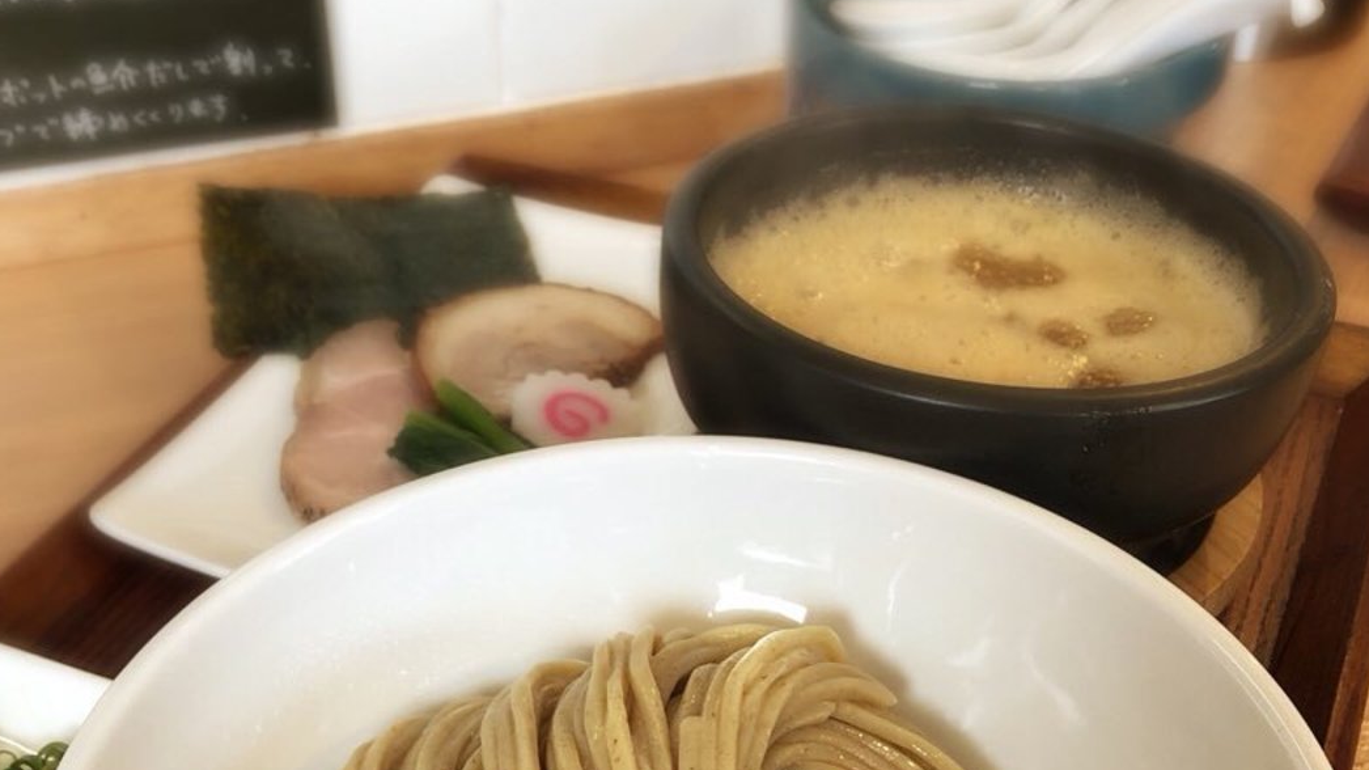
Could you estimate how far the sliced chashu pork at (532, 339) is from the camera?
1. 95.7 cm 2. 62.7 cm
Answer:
2
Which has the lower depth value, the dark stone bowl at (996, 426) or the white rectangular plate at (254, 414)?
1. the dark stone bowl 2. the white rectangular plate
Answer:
1
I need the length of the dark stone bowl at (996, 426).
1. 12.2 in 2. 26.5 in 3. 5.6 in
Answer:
3
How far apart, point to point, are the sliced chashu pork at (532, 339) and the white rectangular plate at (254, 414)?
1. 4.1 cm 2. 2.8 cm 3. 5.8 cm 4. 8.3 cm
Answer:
4
